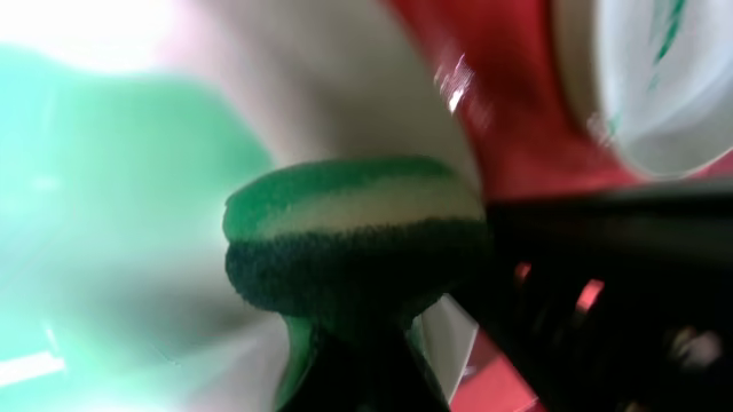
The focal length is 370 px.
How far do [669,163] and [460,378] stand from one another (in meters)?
0.128

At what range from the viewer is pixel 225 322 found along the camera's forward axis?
0.097m

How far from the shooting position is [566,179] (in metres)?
0.145

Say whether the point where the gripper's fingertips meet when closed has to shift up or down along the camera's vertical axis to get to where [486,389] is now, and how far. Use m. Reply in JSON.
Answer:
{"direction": "down", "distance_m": 0.047}

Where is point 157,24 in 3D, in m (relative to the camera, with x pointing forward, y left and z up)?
(0.068, 0.039, 0.034)

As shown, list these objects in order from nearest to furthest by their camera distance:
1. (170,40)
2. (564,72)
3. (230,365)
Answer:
1. (170,40)
2. (230,365)
3. (564,72)

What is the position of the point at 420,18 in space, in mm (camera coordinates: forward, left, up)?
(95, -14, 48)

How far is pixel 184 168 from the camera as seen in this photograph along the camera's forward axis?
0.079m

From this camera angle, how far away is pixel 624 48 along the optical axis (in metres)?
0.128

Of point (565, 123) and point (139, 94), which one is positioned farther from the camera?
point (565, 123)

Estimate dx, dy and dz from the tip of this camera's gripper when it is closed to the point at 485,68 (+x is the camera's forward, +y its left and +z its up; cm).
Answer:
(1.4, -3.6, 7.5)

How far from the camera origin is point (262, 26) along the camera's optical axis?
7.7cm

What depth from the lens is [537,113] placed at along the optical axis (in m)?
0.126

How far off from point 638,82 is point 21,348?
201mm

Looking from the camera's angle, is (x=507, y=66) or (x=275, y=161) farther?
(x=507, y=66)

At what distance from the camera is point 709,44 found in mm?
152

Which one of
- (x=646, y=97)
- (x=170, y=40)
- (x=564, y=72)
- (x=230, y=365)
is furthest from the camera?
(x=646, y=97)

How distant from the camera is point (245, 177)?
8.5 cm

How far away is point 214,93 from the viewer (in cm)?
7.6

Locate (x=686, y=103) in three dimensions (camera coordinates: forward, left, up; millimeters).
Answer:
(162, -140, 46)

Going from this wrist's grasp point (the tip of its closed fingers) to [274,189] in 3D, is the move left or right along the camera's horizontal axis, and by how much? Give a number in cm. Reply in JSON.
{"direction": "left", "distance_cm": 1.9}

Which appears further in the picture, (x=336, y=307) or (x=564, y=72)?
(x=564, y=72)

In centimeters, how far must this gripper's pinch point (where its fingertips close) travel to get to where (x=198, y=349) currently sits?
4.3

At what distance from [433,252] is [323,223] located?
23 millimetres

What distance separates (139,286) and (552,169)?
13.8 cm

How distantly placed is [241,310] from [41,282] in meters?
0.042
